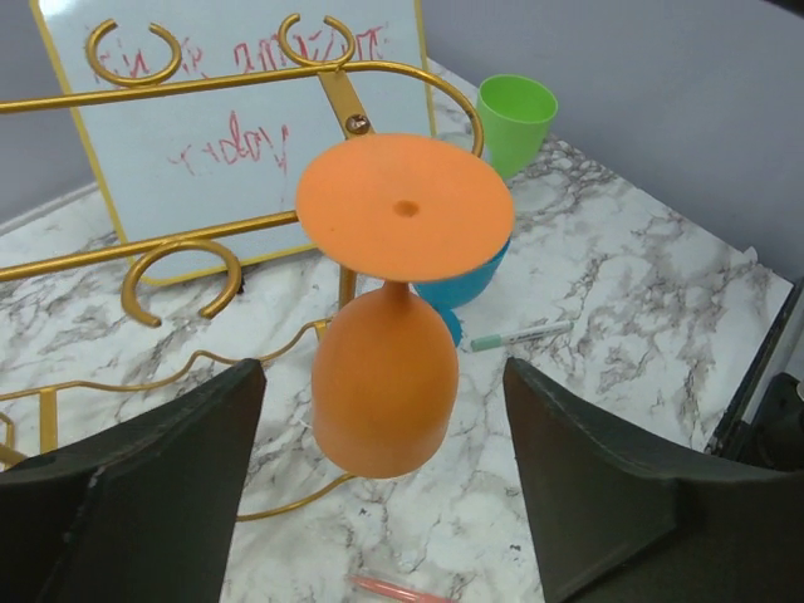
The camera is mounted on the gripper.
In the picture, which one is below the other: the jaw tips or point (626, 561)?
In the picture, point (626, 561) is below the jaw tips.
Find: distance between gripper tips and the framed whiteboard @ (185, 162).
About 0.422 meters.
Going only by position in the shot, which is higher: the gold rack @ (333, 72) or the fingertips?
In the shot, the gold rack @ (333, 72) appears higher than the fingertips.
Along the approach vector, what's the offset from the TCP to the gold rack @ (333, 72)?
I'd say 0.134 meters.
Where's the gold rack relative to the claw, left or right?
I'd say left.
